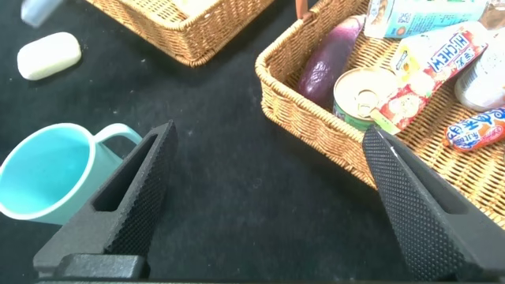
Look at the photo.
Question: how wide the white soap block at pixel (x=50, y=54) is, in centimetres? Roughly is fine. Just the number.
Answer: 6

Question: How far is the white soap block at pixel (x=50, y=54) from where the picture was taken, in centimetres? Roughly is fine. Just the number.
Answer: 38

